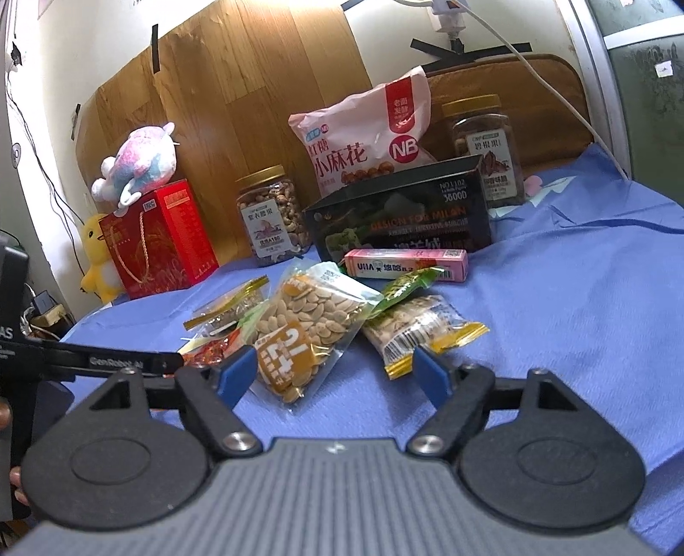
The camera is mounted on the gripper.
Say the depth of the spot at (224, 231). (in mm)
about 627 mm

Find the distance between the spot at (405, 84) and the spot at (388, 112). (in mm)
about 53 mm

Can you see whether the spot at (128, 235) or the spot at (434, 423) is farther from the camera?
the spot at (128, 235)

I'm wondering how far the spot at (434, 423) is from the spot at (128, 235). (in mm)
about 639 mm

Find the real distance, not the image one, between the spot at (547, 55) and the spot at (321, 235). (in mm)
about 514 mm

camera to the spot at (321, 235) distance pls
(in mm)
about 366 mm

